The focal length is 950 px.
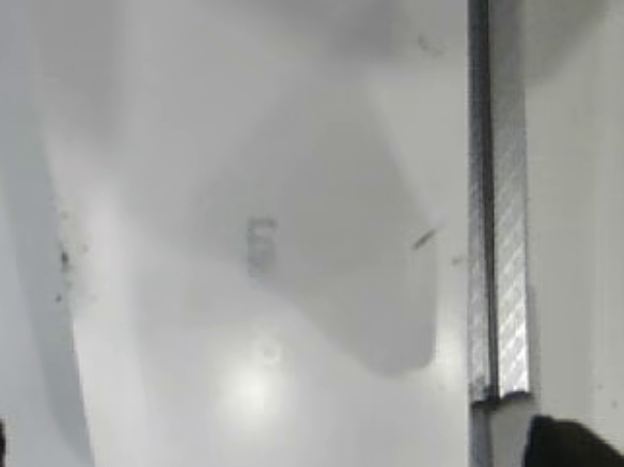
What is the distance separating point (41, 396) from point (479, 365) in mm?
86

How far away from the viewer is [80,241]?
14.3 cm

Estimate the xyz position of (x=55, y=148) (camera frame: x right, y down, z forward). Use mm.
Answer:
(-38, -13, 140)

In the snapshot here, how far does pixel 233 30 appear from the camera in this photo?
0.137 metres

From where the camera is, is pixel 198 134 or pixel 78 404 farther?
pixel 78 404

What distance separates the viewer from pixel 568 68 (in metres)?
0.173

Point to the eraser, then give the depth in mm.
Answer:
[254,223], 142 mm

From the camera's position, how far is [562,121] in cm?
17.6

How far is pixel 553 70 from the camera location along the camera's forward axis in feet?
0.568

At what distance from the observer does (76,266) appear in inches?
5.67

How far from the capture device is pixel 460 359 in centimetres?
14.8

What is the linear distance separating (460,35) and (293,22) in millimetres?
23

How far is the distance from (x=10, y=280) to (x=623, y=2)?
4.78 inches

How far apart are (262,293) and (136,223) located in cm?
2.2

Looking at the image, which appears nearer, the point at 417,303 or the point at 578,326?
the point at 417,303

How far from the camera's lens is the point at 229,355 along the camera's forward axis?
0.484 ft

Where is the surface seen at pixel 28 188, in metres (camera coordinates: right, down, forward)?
(-0.052, -0.008, 0.174)
